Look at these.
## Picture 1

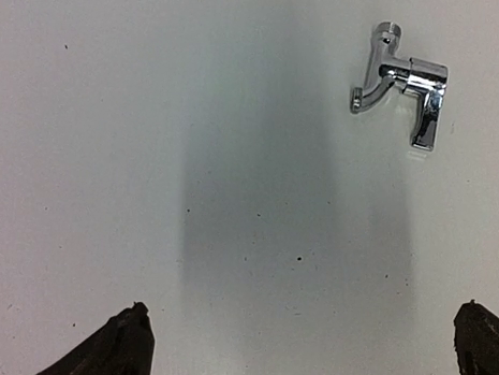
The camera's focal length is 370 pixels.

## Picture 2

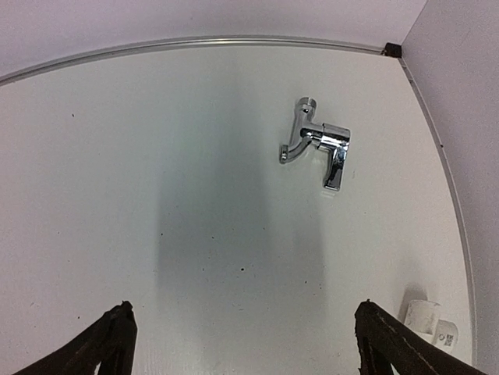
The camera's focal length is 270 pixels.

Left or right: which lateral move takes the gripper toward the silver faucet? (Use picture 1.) Right
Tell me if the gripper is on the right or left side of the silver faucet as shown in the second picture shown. Left
